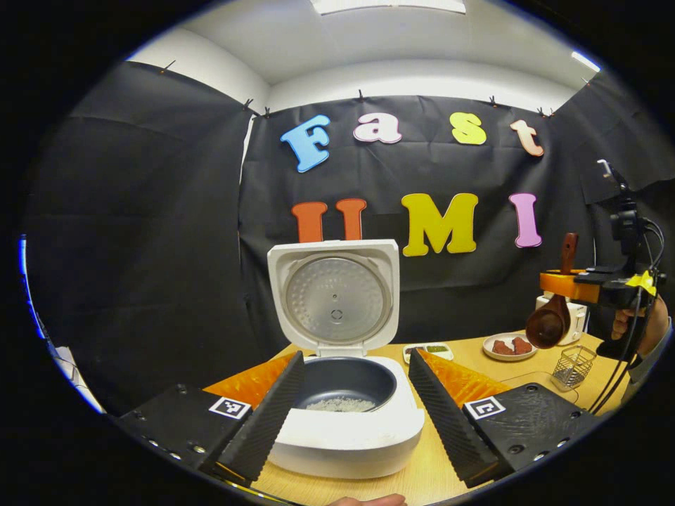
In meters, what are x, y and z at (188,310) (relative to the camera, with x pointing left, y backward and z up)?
(0.561, -0.675, -0.234)

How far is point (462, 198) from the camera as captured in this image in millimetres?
813

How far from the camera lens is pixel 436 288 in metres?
0.856

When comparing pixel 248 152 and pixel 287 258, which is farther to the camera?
pixel 248 152

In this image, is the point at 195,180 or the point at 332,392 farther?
the point at 195,180

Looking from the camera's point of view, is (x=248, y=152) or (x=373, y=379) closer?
(x=373, y=379)

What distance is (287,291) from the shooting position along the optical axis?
38.8 cm

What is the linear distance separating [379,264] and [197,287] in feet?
2.363

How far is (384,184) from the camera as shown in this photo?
88.0 cm

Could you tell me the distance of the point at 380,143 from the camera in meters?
0.881

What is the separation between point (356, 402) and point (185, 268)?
737 millimetres

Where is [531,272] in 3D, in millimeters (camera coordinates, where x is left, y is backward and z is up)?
(-876, -734, -96)

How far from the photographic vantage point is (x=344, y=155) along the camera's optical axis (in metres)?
0.914

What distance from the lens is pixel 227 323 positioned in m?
0.824

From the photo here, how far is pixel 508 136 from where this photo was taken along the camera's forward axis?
2.359 ft

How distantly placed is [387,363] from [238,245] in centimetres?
83.2

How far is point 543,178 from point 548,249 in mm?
404
